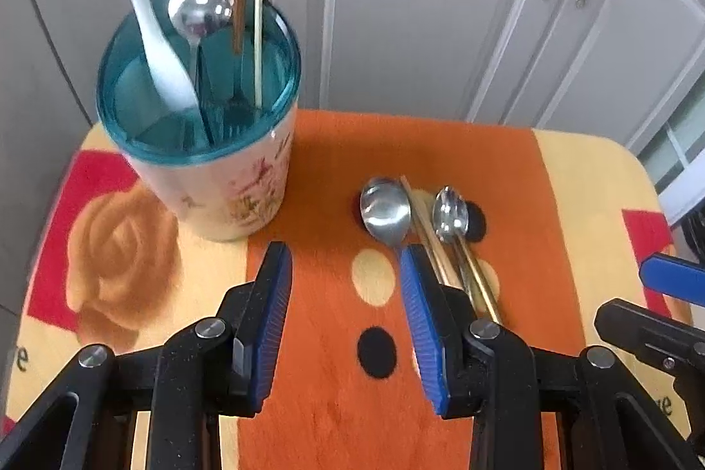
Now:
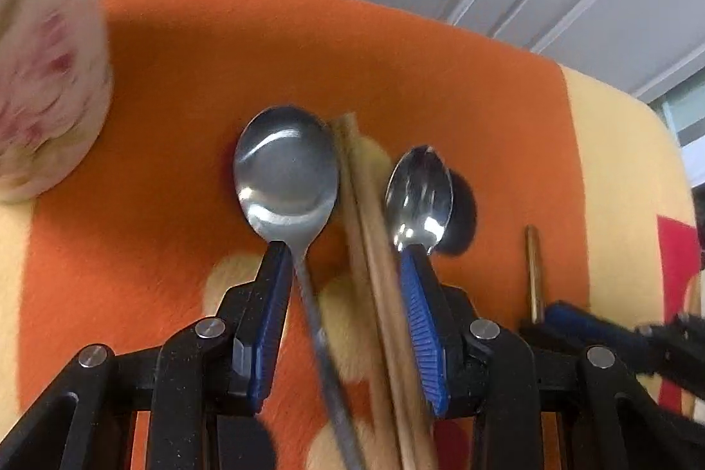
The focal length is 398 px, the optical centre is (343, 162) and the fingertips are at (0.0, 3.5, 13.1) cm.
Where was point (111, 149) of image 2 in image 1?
[285, 208]
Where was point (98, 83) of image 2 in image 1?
[280, 173]
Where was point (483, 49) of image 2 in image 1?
[480, 131]
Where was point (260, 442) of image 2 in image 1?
[386, 347]
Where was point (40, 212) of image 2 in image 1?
[252, 245]
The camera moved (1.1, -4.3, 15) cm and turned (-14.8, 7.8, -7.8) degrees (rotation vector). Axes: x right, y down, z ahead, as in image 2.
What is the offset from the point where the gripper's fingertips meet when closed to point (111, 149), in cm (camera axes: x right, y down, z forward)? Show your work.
Same point in image 1: (285, 208)
Lens distortion: too large to triangulate
Estimated depth ≈ 13.7 cm
Right of the camera ≈ -9.1 cm
Down from the camera ≈ -0.5 cm
From the fingertips = (right, down, depth) − fingertips = (-9.1, -0.5, 13.7) − (0.0, 3.5, 13.1) = (-9.1, -4.0, 0.6) cm
Would the fingertips close on that exact spot? no
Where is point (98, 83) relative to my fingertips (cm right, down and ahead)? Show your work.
Same point in image 1: (280, 173)
Lens distortion: too large to triangulate
Estimated depth ≈ 12.0 cm
Right of the camera ≈ -8.7 cm
Down from the camera ≈ -2.8 cm
From the fingertips = (right, down, depth) − fingertips = (-8.7, -2.8, 12.0) − (0.0, 3.5, 13.1) = (-8.7, -6.3, -1.1) cm
Would the fingertips close on that exact spot? no
